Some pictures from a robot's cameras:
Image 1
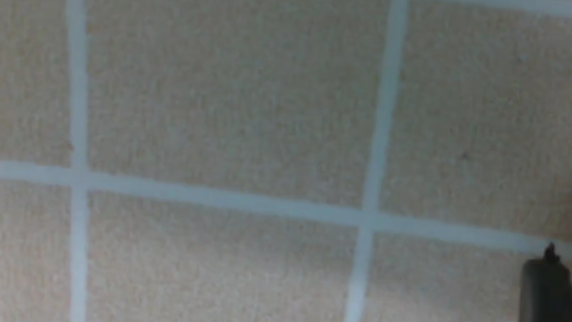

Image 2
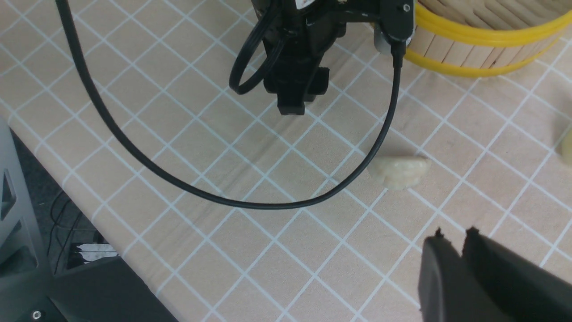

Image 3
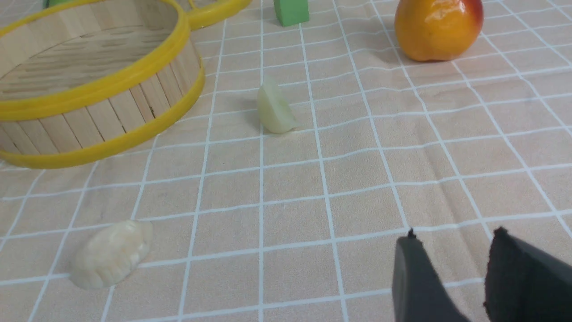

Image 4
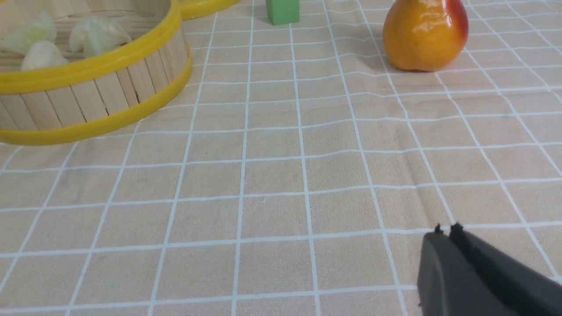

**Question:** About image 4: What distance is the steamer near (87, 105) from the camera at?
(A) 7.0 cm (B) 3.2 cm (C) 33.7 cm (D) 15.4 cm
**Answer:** (C) 33.7 cm

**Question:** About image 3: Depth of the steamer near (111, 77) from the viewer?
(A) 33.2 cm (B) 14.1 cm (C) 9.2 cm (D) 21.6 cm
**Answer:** (A) 33.2 cm

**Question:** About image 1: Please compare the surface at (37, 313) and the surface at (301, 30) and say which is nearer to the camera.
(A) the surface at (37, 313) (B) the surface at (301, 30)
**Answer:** (B) the surface at (301, 30)

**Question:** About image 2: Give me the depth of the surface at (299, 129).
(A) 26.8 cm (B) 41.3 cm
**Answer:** (B) 41.3 cm

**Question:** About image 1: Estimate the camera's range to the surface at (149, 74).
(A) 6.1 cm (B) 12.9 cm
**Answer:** (B) 12.9 cm

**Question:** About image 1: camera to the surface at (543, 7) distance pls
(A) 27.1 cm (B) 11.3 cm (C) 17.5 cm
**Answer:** (B) 11.3 cm

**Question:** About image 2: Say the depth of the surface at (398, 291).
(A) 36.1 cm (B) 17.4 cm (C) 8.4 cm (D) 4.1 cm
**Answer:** (A) 36.1 cm

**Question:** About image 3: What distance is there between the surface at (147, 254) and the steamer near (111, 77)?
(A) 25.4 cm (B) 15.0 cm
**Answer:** (B) 15.0 cm

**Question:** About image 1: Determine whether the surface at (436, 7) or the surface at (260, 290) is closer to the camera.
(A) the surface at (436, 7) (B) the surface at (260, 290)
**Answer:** (A) the surface at (436, 7)

